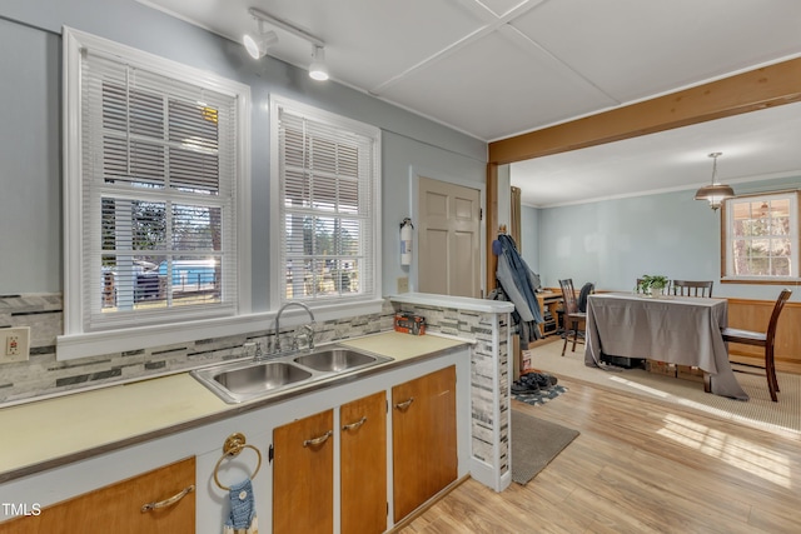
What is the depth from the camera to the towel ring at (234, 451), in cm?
125.0
